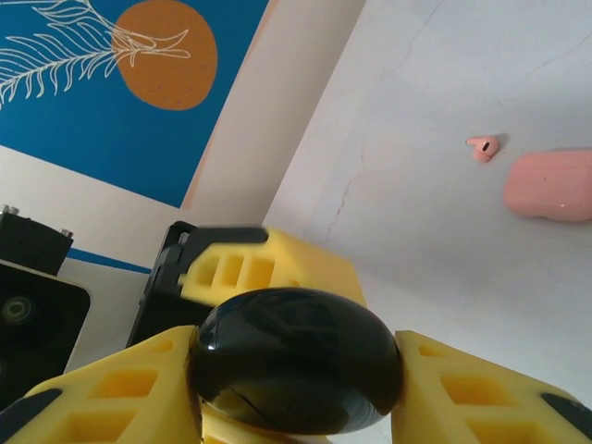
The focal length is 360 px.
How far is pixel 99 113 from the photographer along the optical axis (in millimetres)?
553

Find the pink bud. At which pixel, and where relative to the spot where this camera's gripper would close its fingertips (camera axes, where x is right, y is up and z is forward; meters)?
(482, 146), offset (0.150, 0.093, 0.194)

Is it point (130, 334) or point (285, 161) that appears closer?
point (130, 334)

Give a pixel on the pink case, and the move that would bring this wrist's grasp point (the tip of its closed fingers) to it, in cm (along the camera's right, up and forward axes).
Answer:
(553, 184), offset (16.2, 5.7, 13.1)

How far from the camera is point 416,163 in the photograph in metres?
0.363

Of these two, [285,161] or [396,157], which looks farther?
[285,161]

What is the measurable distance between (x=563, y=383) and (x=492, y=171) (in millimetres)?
155

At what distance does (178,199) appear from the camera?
2.085ft

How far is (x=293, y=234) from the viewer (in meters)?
0.530

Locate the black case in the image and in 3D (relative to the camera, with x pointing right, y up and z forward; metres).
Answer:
(296, 355), at (0.001, -0.026, 0.069)

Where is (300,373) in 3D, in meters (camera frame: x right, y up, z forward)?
(0.001, -0.029, 0.070)

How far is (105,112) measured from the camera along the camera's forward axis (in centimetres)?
55.6

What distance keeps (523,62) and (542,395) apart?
0.321m

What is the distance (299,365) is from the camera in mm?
69

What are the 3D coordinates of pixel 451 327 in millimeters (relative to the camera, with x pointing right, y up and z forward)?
(120, -81, 271)

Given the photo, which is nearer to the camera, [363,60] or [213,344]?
[213,344]

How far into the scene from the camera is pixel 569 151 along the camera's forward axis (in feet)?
0.747

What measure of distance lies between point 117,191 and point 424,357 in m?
0.610

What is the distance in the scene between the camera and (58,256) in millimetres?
127

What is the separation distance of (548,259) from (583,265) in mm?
19
